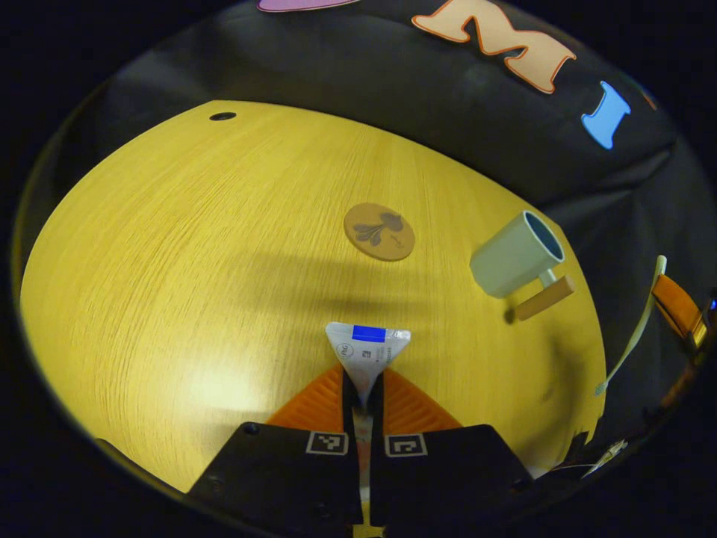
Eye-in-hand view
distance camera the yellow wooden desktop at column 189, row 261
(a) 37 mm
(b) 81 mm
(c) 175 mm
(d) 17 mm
(c)
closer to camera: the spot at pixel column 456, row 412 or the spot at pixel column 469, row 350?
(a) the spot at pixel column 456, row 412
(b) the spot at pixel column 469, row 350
(a)
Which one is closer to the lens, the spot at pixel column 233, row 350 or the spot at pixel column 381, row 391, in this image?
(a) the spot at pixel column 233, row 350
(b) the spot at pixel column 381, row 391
(b)
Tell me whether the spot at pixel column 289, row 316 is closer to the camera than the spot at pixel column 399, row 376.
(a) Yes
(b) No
(b)
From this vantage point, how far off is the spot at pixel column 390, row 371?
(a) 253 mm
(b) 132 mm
(b)
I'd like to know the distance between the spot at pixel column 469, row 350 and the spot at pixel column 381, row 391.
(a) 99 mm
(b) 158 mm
(b)
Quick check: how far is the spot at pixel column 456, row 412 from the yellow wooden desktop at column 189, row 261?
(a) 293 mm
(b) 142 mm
(a)
